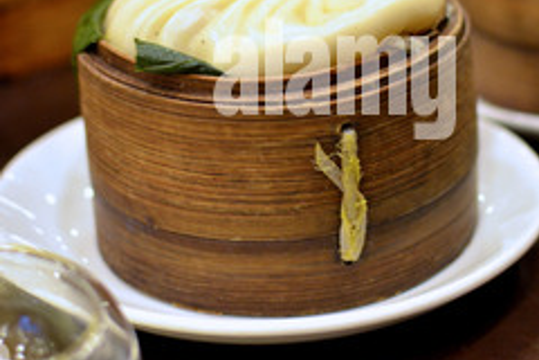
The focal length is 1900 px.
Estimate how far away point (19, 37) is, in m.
0.771
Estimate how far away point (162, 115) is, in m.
0.551
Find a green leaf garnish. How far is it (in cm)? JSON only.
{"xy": [97, 19], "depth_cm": 59.2}
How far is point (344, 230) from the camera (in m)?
0.559
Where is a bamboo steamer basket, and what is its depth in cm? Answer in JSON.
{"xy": [272, 190], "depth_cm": 55.1}
